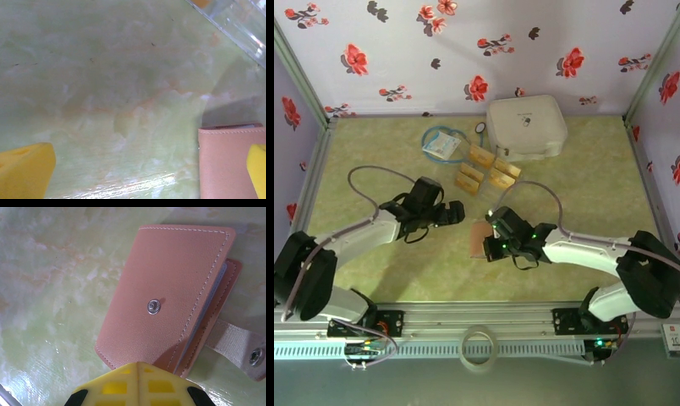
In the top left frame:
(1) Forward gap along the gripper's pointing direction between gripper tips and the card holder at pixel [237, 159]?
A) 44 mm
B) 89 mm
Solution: A) 44 mm
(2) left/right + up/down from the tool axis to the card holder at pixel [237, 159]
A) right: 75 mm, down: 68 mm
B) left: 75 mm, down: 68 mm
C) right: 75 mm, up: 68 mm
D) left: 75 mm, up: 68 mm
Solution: A) right: 75 mm, down: 68 mm
